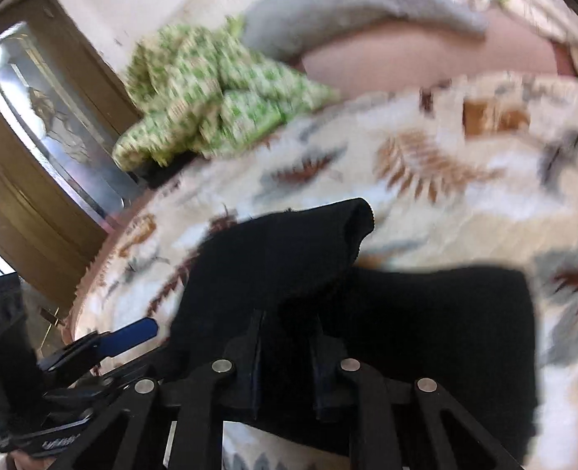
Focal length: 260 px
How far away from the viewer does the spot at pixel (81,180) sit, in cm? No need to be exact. 85 centimetres
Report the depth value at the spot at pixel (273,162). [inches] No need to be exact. 17 inches
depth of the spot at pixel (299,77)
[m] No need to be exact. 0.49 metres
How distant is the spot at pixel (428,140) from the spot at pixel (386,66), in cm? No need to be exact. 30 centimetres
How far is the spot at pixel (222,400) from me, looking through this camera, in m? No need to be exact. 0.06 metres
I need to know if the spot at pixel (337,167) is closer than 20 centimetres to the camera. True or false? false
